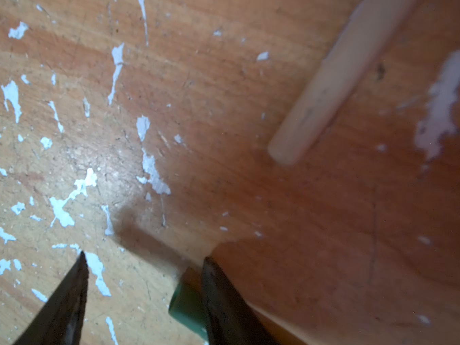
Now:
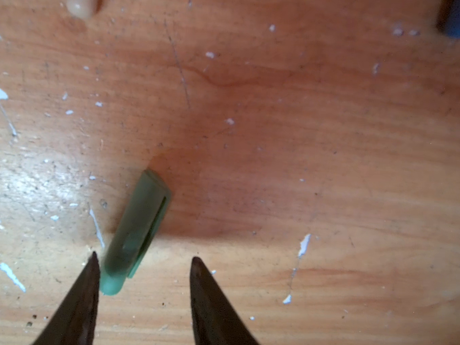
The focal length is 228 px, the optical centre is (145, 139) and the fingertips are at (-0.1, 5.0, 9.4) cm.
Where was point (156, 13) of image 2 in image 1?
[366, 176]
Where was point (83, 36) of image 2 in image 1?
[268, 170]
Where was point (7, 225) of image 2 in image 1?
[125, 291]
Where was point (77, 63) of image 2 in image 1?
[251, 190]
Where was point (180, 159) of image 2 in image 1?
[331, 325]
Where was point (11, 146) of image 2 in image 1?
[156, 232]
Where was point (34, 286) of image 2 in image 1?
out of view
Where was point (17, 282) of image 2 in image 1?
[114, 338]
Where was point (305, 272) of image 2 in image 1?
out of view
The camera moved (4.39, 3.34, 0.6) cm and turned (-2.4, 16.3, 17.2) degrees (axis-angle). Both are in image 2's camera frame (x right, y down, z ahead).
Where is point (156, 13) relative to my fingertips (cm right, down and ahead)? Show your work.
Match in image 1: (366, 176)
Lens distortion: small
Corrected for the turn = (366, 176) rotated by (2.4, -16.3, -17.2) degrees = (265, 115)
Shift in x = 265 - 156 = 109 px
Pixels from centre = 265 - 145 = 120 px
Depth = (focal length · move right - pixels from centre · move ahead) / shift = (228 · 4.39 - 120 · 0.6) / 109 = (1000.92 - 72) / 109 = 928.92 / 109 = 8.5 cm
Right of the camera ≈ 0.4 cm
Down from the camera ≈ -4.4 cm
From the fingertips = (right, down, depth) - fingertips = (0.4, -4.4, 8.5) - (-0.1, 5.0, 9.4) = (0.5, -9.4, -0.9) cm
Would the fingertips close on that exact spot? no
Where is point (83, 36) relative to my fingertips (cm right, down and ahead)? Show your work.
Match in image 1: (268, 170)
Lens distortion: small
Corrected for the turn = (268, 170) rotated by (2.4, -16.3, -17.2) degrees = (196, 133)
Shift in x = 196 - 83 = 113 px
Pixels from centre = 196 - 145 = 51 px
Depth = (focal length · move right - pixels from centre · move ahead) / shift = (228 · 4.39 - 51 · 0.6) / 113 = (1000.92 - 30.6) / 113 = 970.32 / 113 = 8.6 cm
Right of the camera ≈ -2.3 cm
Down from the camera ≈ -3.7 cm
From the fingertips = (right, down, depth) - fingertips = (-2.3, -3.7, 8.6) - (-0.1, 5.0, 9.4) = (-2.2, -8.7, -0.8) cm
Would the fingertips close on that exact spot? no
